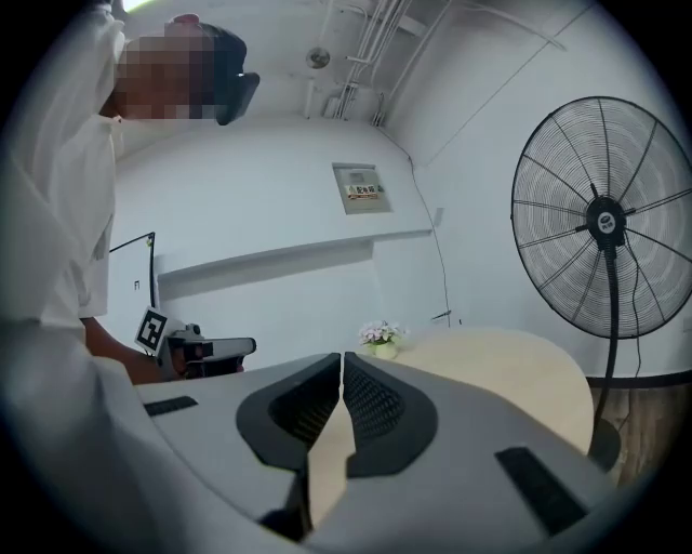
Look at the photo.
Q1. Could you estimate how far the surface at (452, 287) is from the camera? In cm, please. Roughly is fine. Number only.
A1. 149

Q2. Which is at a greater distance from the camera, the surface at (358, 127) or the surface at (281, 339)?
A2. surface at (358, 127)

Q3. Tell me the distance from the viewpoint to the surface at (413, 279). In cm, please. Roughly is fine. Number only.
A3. 137

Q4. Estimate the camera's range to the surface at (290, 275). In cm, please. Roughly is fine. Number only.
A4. 119

